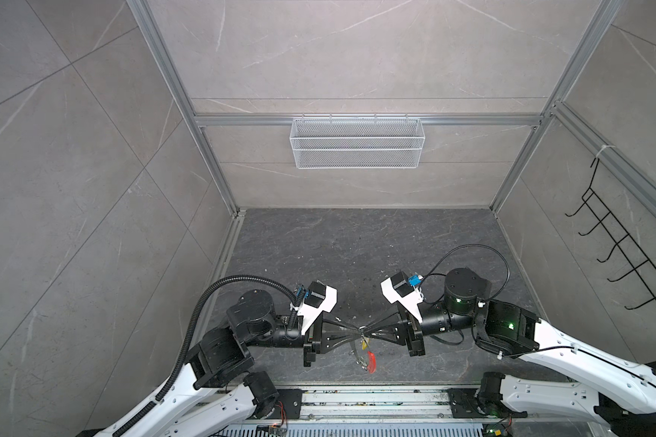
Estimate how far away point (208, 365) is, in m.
0.434
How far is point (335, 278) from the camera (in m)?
1.005
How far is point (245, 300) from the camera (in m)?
0.437
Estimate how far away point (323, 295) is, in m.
0.443
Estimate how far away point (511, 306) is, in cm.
46.9
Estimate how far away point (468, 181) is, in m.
1.164
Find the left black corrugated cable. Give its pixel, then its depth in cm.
(280, 290), 43.0 cm
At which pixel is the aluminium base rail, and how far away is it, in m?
(331, 414), 0.745 m
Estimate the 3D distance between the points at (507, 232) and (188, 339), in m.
1.232
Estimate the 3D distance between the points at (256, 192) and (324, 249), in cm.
40.4
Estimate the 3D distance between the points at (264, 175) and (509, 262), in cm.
103.4
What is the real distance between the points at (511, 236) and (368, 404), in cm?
89.2
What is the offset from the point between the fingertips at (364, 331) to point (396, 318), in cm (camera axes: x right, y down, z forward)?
5.7, -3.4, -3.0
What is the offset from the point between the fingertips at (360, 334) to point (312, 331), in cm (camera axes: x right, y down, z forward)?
-8.3, -2.1, -4.4
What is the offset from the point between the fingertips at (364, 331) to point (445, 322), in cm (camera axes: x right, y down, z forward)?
14.5, -2.5, -2.6
